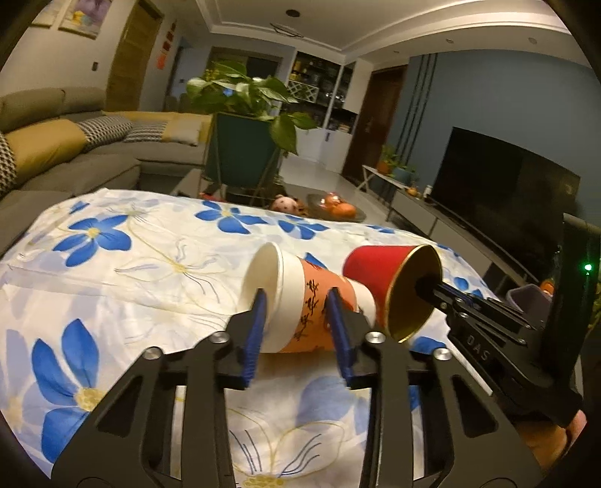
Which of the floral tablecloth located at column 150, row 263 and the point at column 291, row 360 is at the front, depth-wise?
point at column 291, row 360
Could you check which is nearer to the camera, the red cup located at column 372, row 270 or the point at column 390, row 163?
red cup located at column 372, row 270
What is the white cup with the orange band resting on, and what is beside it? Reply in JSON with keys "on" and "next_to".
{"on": "flowered tablecloth", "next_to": "red cup"}
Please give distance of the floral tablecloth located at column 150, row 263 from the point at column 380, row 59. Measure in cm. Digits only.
456.4
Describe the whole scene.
Two paper cups lie on their sides on a table covered with a white cloth with blue flowers, with black gripper jaws in front of them and another black gripper holding the red one at the right. Behind the table is a living room with a grey sectional sofa, yellow and patterned cushions, and a leafy green plant. A large dark television stands against a blue-grey wall on the right.
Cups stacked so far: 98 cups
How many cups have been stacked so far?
98 cups
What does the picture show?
Black grippers are at work around two paper cups lying on a flowered tablecloth in a living room.
